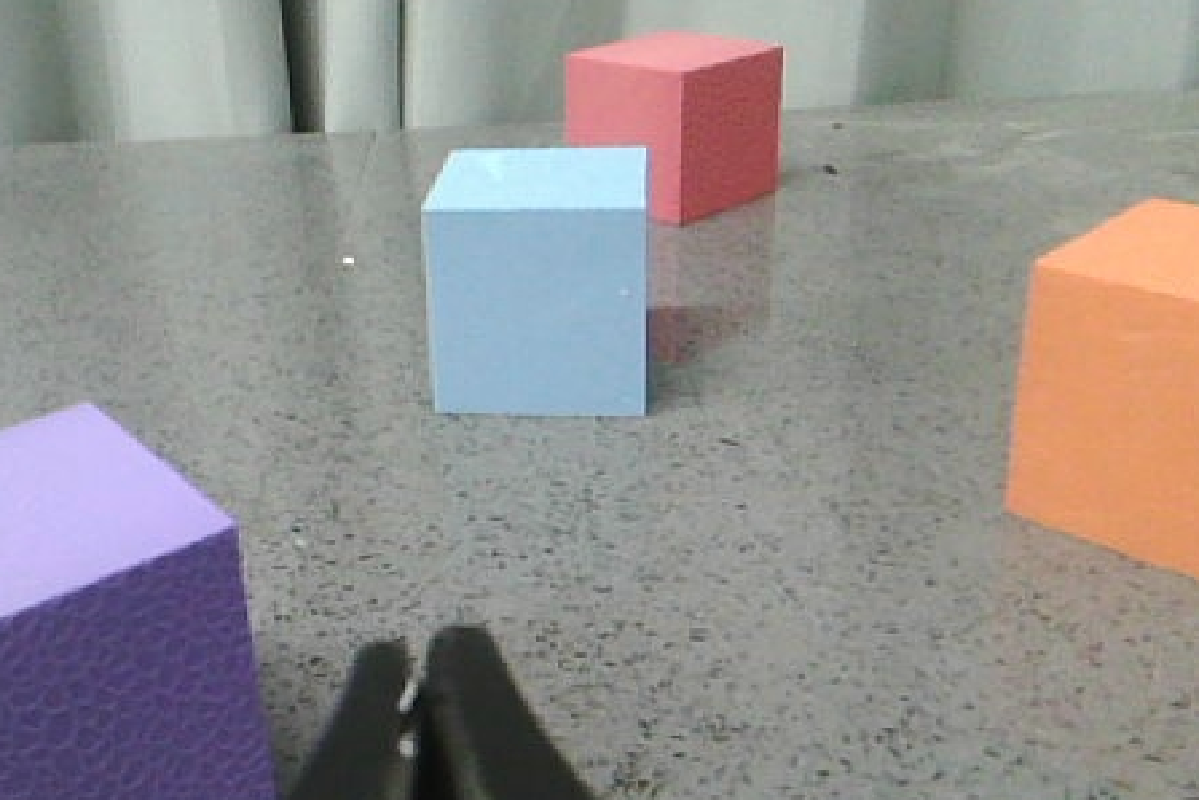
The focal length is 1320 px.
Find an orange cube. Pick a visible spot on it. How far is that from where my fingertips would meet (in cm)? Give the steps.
Where the fingertips would meet: at (446, 737), depth ≈ 11.7 cm
Orange cube: at (1146, 420), depth ≈ 27.8 cm
Forward = object depth - fingertip depth = 27.8 - 11.7 = 16.1 cm
Right of the fingertips ≈ 15.0 cm
Down from the fingertips ≈ -2.2 cm
Distance = √(forward² + right² + down²) = √(16.1² + 15.0² + (-2.2)²) = 22.1 cm
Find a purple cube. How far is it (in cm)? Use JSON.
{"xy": [12, 605], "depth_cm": 19.2}
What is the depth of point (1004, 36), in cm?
69.5
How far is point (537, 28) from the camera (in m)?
0.69
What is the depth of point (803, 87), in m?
0.68
